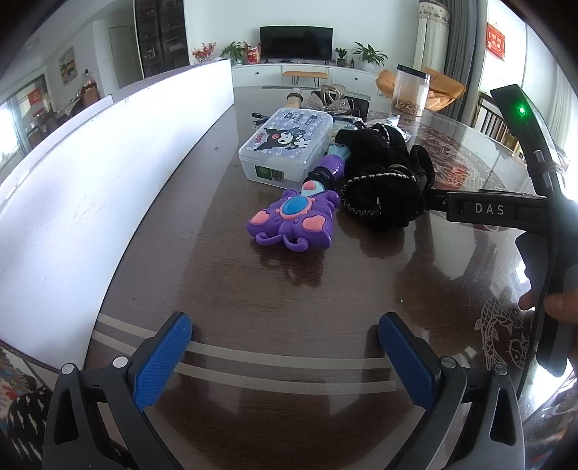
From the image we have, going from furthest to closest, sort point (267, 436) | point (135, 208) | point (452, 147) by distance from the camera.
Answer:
point (452, 147)
point (135, 208)
point (267, 436)

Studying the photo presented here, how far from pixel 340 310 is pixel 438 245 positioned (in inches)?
4.55

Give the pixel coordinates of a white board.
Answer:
[90, 174]

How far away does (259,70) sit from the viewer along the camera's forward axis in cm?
205.6

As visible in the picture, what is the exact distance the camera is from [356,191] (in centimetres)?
16.3

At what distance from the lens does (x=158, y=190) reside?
20.5 centimetres

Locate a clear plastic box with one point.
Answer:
(285, 146)

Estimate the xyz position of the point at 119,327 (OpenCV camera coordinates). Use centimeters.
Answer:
(-12.0, 5.7, 12.2)

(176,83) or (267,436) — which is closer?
(267,436)

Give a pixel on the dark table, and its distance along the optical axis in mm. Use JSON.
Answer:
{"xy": [253, 289], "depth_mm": 144}

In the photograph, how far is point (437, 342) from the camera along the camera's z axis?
0.376 feet

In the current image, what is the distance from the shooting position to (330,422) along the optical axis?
92 mm

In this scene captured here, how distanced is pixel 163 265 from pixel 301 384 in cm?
12.9

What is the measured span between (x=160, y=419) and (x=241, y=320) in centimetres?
8.5

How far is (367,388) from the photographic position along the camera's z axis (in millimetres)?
102

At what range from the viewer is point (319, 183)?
0.167 meters

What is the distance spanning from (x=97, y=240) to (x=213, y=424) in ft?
0.477

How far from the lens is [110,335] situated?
0.117 m

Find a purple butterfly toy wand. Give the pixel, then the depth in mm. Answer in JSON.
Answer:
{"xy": [293, 217], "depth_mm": 146}

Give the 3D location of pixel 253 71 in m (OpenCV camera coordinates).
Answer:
(-0.370, -2.184, 2.063)

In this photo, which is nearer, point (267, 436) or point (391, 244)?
point (267, 436)
